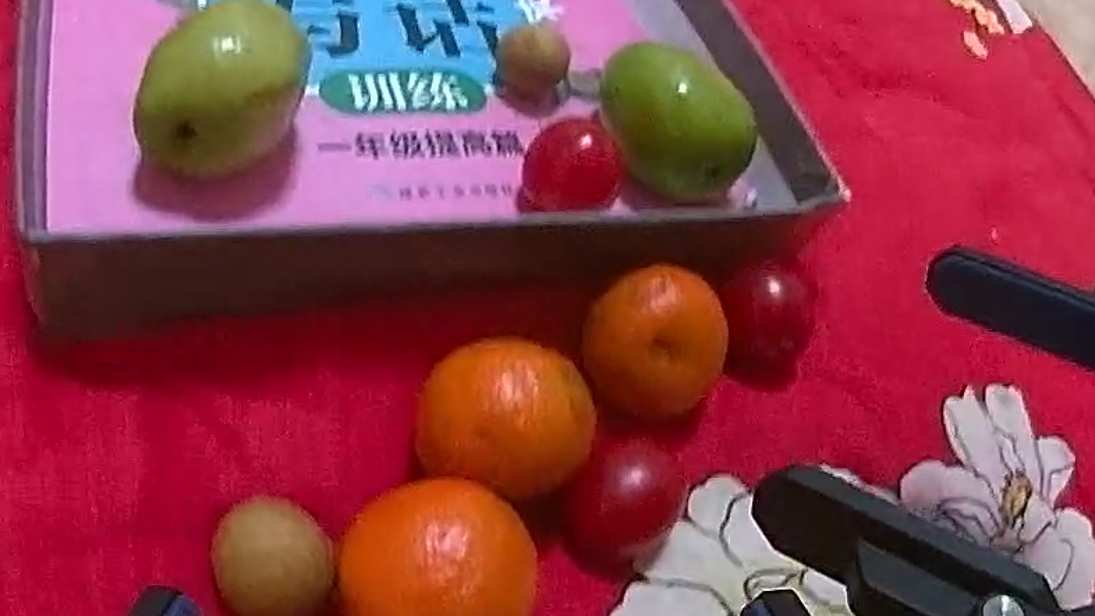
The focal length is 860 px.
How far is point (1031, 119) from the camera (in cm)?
37.5
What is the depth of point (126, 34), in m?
0.227
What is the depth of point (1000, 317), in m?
0.185
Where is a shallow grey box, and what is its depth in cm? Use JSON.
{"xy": [383, 251], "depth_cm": 19.0}
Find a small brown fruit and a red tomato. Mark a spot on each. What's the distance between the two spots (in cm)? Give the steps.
Small brown fruit: pixel (532, 59), depth ≈ 24.9 cm
Red tomato: pixel (571, 163), depth ≈ 22.1 cm
Difference in the image plane ≈ 4.1 cm
Depth difference = 24.9 − 22.1 = 2.8 cm
Straight-line distance = √(difference in the image plane² + depth difference²) = √(4.1² + 2.8²) = 5.0 cm
